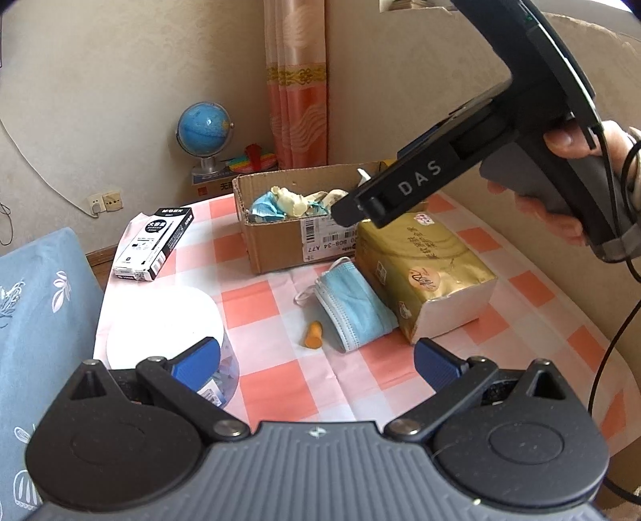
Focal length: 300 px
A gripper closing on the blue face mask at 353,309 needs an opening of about 5 centimetres.
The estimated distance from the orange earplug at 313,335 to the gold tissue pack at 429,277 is 12 centimetres.
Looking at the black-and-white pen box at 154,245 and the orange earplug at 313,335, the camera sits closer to the orange earplug.
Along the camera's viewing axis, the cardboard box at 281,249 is 33 centimetres out.
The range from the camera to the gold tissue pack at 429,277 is 25 centimetres.
